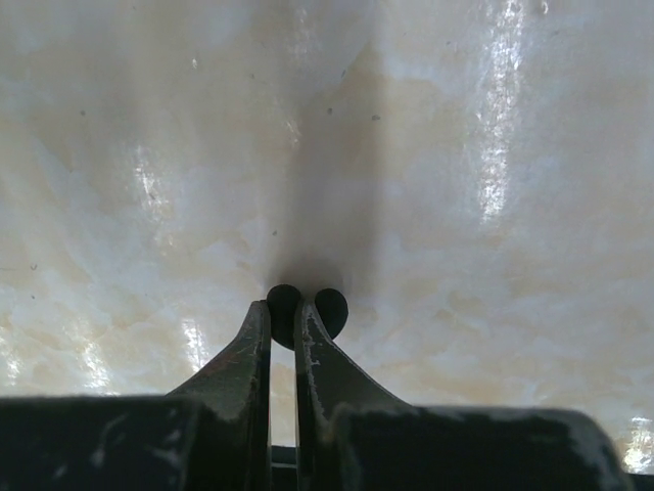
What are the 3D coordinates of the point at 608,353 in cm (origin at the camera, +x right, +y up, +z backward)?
(9.4, -3.6, -15.2)

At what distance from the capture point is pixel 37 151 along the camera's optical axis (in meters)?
0.140

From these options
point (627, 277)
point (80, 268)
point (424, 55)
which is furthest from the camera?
point (80, 268)

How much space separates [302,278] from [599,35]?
0.345 feet

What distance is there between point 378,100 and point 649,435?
0.157 metres

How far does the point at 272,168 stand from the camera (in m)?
0.134

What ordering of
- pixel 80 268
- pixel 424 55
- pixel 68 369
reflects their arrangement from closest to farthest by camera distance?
pixel 424 55, pixel 80 268, pixel 68 369

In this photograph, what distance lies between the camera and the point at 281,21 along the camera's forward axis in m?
0.115

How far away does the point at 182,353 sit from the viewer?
0.576ft

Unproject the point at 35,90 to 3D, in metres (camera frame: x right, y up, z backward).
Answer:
(-0.090, 0.048, -0.130)

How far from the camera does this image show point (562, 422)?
0.034 m

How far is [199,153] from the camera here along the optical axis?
13.4 centimetres

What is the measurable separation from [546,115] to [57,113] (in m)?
0.143

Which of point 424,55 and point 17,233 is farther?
point 17,233

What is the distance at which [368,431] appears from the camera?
33 mm

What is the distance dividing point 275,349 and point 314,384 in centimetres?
2.1

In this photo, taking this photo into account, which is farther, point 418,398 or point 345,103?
point 418,398

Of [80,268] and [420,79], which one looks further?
[80,268]

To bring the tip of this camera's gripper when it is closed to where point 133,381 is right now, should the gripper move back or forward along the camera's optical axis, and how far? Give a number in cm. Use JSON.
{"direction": "forward", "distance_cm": 3.9}

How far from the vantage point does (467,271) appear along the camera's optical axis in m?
0.144

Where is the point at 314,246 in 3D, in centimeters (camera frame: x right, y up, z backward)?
(-0.4, 0.0, -14.5)

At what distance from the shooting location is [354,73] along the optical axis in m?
0.119

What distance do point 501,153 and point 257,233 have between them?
0.077m

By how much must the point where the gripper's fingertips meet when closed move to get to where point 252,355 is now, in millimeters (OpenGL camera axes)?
(-2, -2, 54)

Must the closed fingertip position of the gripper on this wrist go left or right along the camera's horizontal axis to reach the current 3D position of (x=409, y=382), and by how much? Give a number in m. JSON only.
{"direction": "right", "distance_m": 0.044}

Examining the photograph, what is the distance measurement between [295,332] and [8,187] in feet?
0.388

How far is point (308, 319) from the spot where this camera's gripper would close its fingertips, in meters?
0.028
